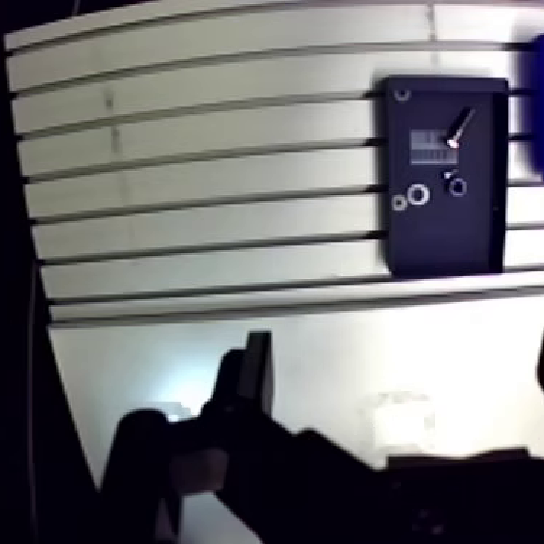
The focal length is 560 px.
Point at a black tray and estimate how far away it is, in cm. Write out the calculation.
Pixel: (446, 239)
Edges: (379, 177), (507, 177)
Apparent span = 507 - 379 = 128 px
Real span: about 13.8 cm
Depth = focal length * real span / apparent span = 560 * 13.8 / 128 = 60.4 cm
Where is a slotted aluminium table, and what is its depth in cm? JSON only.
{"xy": [209, 174], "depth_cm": 57.4}
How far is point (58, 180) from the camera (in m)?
0.574
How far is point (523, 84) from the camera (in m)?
0.541
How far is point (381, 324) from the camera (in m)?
0.616
